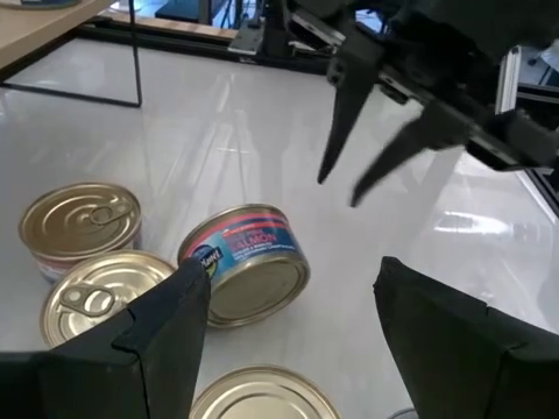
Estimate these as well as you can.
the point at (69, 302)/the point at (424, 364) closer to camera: the point at (424, 364)
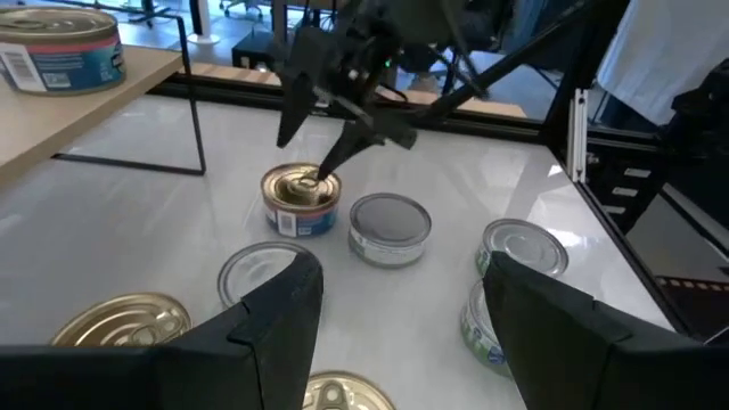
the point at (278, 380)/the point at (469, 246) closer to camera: the point at (278, 380)
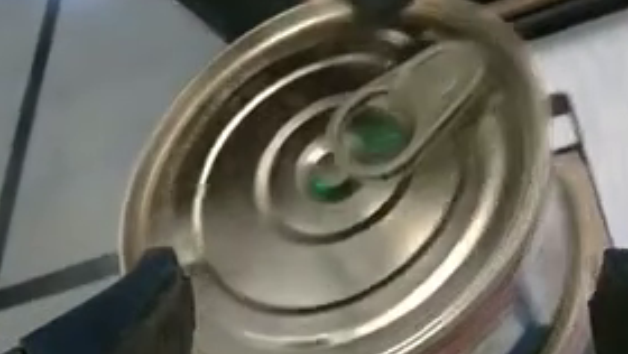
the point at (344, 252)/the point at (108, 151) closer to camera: the point at (344, 252)
